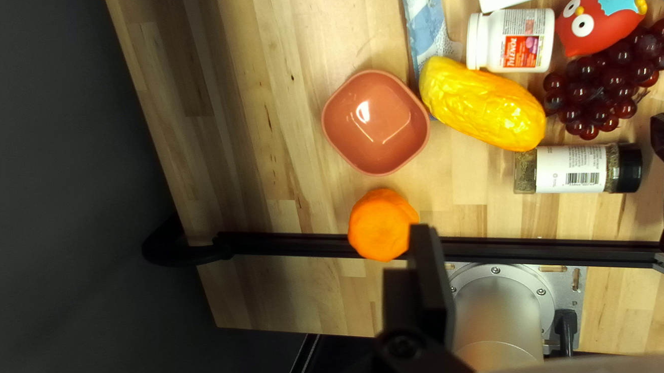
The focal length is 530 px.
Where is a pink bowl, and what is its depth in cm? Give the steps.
Position in the image: (375, 123)
Edges: (341, 84), (410, 160)
Apparent span = √((410 - 341)² + (160 - 84)²) = 103 px
True span ≈ 9.6 cm
Distance = focal length · true span / apparent span = 530 · 9.6 / 103 = 49.4 cm
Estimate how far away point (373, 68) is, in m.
0.51
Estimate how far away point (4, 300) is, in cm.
46.8
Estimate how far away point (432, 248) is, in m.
0.13
